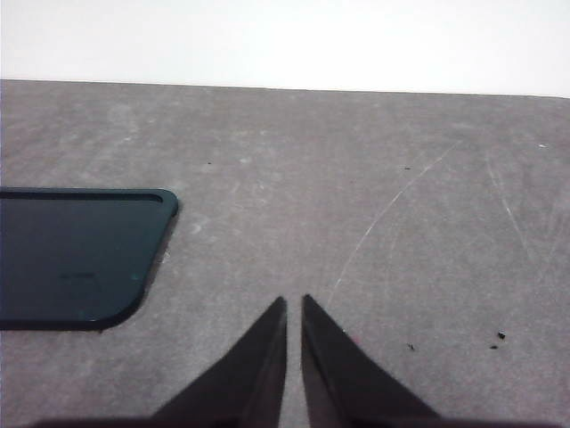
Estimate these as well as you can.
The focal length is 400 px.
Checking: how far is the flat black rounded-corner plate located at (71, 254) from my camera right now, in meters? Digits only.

0.308

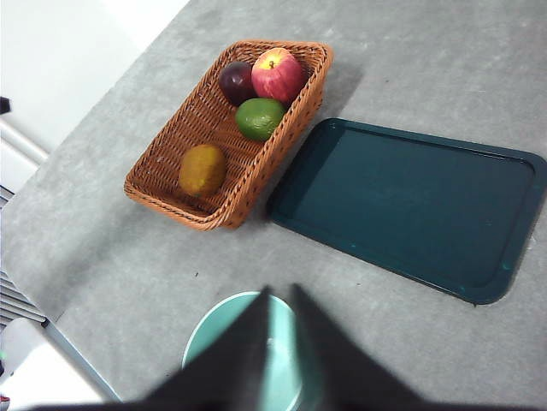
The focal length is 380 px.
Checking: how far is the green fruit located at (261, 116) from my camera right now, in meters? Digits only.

0.479

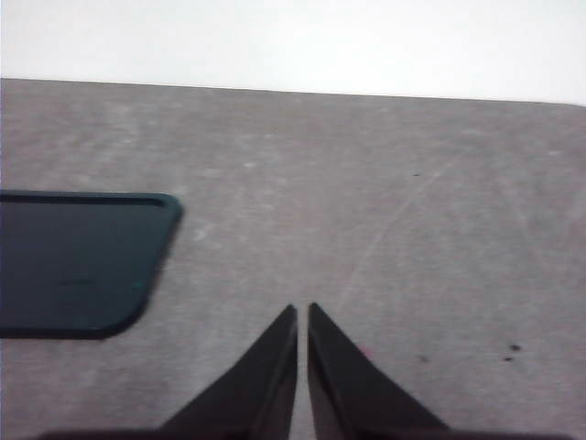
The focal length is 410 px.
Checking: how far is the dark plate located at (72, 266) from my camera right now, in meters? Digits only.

0.301

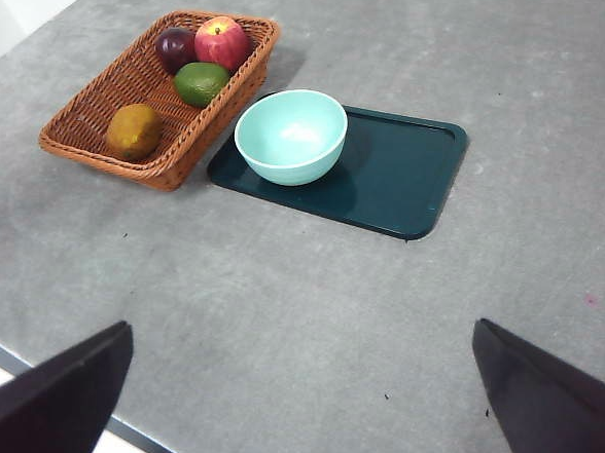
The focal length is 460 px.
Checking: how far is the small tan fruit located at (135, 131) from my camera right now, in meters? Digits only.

0.532

